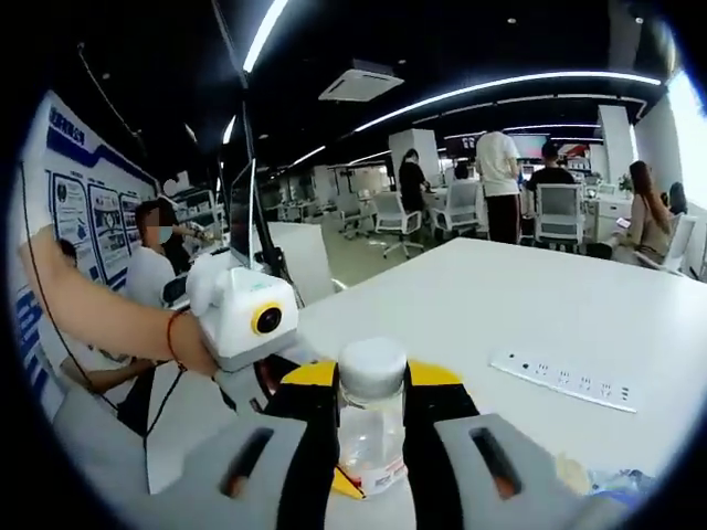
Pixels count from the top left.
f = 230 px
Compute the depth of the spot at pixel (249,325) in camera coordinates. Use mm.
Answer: 128 mm
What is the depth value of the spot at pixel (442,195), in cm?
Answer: 279.9 cm
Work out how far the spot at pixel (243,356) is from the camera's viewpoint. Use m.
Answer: 0.131 m
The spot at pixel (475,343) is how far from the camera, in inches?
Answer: 14.1 in
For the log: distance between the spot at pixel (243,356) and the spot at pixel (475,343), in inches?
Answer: 14.5 in
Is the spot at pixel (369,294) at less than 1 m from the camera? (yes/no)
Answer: yes
